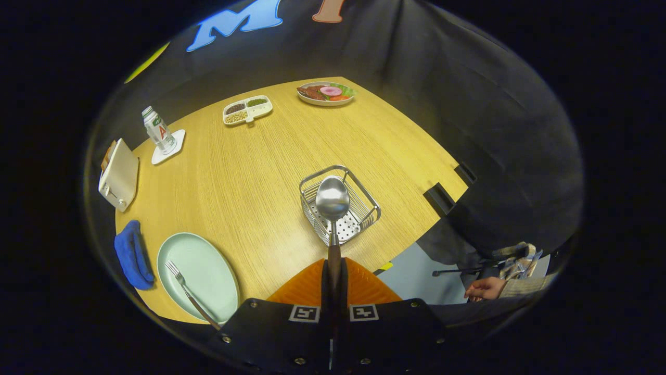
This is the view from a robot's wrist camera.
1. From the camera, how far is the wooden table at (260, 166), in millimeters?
around 326mm
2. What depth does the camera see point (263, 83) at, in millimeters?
around 507mm
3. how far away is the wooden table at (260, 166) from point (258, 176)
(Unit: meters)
around 0.029m
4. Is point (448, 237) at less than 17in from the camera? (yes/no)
no
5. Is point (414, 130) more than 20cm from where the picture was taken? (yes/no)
yes
